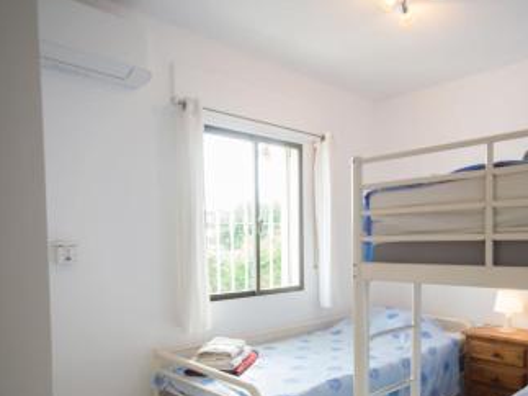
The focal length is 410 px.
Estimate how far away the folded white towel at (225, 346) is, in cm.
254.3
